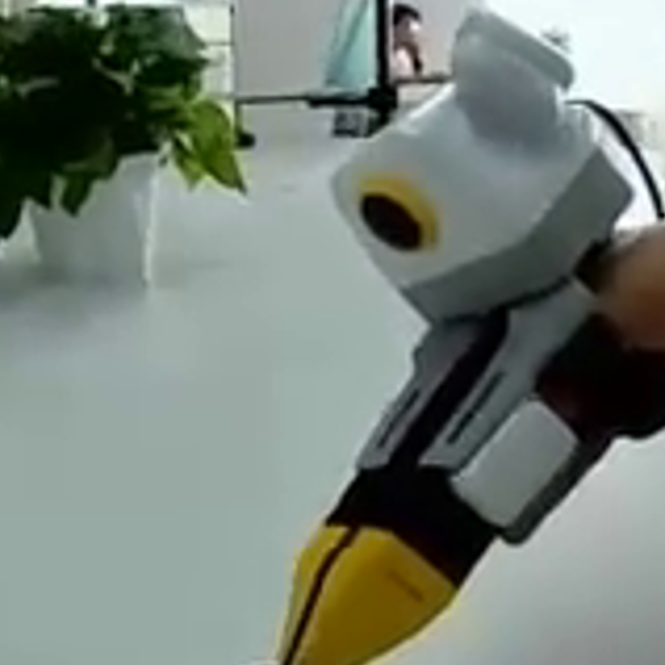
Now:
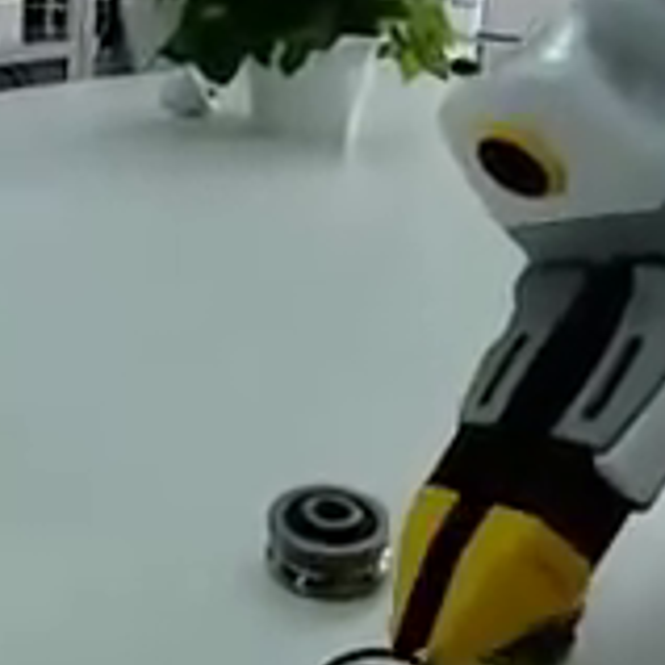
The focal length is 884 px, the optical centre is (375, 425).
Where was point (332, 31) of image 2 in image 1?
[111, 156]
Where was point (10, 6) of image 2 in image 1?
out of view
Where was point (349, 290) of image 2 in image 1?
[213, 482]
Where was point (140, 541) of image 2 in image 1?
out of view
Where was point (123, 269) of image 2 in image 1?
out of view
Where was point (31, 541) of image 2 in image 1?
out of view
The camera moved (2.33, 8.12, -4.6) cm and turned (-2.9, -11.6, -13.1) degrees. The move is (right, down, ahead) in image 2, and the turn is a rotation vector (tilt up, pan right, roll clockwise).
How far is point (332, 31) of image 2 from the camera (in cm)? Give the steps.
In image 1: (111, 156)
Lens distortion: too large to triangulate
Estimated depth ≈ 87.1 cm
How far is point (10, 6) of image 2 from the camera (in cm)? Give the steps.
In image 1: out of view, so can't triangulate
Estimated depth ≈ 243.1 cm
